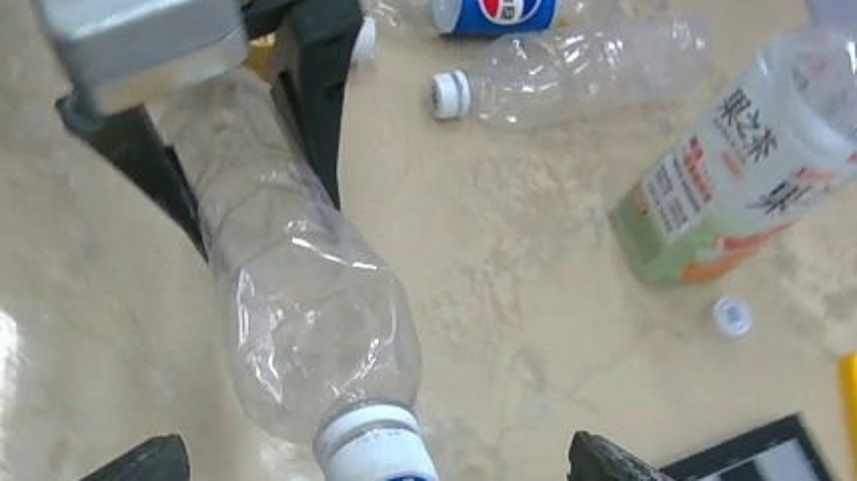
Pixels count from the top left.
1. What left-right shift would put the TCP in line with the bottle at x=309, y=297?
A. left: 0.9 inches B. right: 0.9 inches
A
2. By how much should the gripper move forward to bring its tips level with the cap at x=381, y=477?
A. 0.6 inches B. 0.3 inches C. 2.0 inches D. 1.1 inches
D
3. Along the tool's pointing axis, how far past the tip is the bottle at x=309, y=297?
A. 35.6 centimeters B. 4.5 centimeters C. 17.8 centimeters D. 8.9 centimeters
D
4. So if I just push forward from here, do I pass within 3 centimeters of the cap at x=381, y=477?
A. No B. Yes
A
